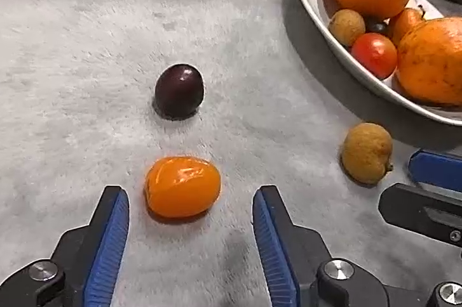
Operator: If I drag the small glossy orange fruit at pixel (183, 185) straight toward the red tomato-like fruit at pixel (373, 51), which way does it move in the image, left or right?
Robot: right
Operator: If you're looking at the red tomato-like fruit at pixel (373, 51) in the image and want to look at the small glossy orange fruit at pixel (183, 185) next, which way do you shift your gaze, right or left?
Robot: left
